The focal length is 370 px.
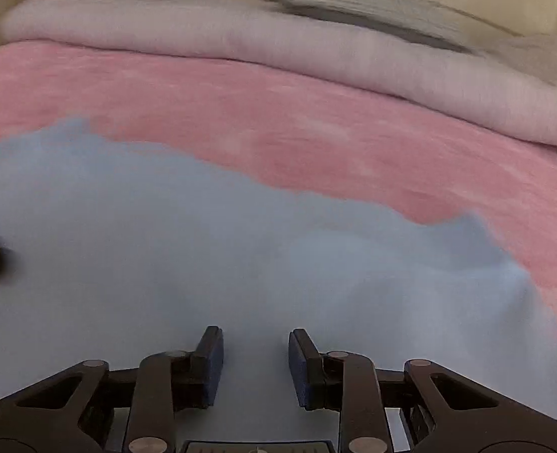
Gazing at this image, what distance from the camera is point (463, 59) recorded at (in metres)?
0.565

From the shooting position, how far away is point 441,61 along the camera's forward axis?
22.35 inches

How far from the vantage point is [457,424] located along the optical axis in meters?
0.059

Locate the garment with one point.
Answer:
[207,252]

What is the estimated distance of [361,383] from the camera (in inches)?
3.17

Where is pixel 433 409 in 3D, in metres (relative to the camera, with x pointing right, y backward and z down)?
(0.032, -0.066, 0.036)

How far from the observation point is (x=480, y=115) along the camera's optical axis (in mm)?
552

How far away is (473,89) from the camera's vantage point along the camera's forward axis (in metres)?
0.546

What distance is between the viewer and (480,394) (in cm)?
7.1

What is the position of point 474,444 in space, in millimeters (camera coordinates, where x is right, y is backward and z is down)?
(36, -53, 38)

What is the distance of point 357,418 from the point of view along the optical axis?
66 millimetres

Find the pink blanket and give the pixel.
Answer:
(308, 116)
